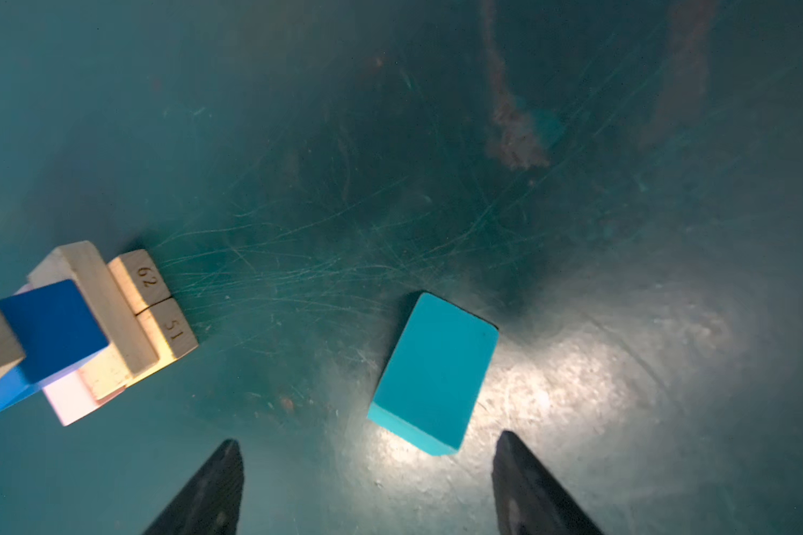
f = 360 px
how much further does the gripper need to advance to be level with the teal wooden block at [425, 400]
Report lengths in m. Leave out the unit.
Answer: 0.02
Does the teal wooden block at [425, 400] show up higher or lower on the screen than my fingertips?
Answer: higher
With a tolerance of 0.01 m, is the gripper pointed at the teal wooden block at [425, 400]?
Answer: nope
